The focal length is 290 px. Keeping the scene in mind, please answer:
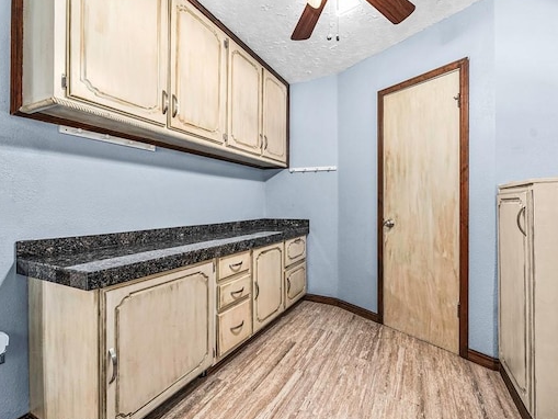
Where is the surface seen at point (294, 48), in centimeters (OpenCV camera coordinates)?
(14, -139, 247)

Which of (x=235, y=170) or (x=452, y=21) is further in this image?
(x=235, y=170)

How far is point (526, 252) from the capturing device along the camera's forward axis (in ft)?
4.31

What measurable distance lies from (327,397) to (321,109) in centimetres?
258

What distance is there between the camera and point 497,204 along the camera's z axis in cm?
179

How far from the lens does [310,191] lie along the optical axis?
10.2 ft

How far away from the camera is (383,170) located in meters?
2.48

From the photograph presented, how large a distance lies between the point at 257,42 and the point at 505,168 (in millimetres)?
2071

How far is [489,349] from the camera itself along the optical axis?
71.7 inches

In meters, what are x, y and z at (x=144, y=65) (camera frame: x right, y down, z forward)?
(-0.71, -0.76, 1.55)

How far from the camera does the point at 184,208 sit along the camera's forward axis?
230 cm

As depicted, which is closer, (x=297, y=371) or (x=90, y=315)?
(x=90, y=315)

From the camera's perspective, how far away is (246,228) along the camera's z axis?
3021 millimetres

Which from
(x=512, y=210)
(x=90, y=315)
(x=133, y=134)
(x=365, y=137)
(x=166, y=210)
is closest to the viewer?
(x=90, y=315)

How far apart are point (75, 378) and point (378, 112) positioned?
8.68 ft

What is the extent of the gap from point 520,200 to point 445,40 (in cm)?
136

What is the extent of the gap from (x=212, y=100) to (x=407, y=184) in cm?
164

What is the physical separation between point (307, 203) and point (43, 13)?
2.42 meters

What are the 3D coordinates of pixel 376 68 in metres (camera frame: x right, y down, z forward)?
(0.89, -1.28, 2.55)

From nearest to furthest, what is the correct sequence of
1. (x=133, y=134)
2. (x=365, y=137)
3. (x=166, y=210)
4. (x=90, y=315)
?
1. (x=90, y=315)
2. (x=133, y=134)
3. (x=166, y=210)
4. (x=365, y=137)

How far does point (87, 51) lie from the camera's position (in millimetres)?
1290

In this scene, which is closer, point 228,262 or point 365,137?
point 228,262

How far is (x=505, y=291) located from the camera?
1.63 metres
